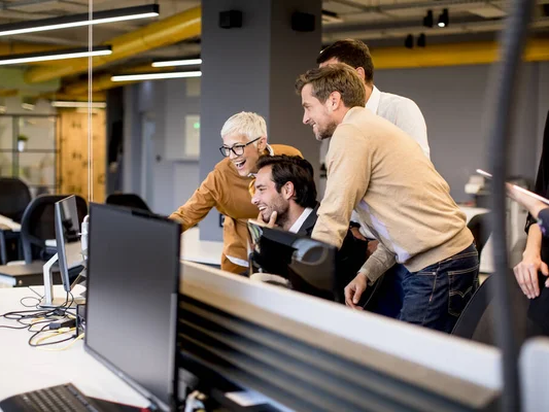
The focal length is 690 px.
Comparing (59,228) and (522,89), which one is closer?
(522,89)

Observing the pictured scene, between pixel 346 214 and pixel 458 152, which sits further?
pixel 458 152

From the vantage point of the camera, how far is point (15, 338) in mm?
2223

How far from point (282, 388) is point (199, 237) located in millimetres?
4670

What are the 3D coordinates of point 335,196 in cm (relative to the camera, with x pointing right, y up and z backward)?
(18, 3, -208)

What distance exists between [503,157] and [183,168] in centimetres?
1283

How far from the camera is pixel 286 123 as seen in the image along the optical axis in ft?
18.5

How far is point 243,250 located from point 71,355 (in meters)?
1.14

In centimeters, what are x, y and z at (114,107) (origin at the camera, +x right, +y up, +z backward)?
(-371, 228, -1599)

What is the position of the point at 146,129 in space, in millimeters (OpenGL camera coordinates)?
(-2783, 1672, -15009)

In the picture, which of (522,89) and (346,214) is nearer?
(522,89)

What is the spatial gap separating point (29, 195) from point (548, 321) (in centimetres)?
712

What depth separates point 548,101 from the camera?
29.7 ft

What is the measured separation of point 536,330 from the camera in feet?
6.13

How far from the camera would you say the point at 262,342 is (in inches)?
50.1

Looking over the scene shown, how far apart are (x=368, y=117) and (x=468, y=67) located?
8327 mm

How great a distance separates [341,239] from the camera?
2.09 metres

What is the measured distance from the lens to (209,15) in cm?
576

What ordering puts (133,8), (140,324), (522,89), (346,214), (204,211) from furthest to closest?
(133,8), (204,211), (346,214), (140,324), (522,89)

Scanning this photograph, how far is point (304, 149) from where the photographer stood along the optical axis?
5816mm

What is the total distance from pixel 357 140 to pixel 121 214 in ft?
2.84

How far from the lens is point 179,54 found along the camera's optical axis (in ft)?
41.6

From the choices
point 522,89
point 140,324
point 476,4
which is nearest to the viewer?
point 522,89
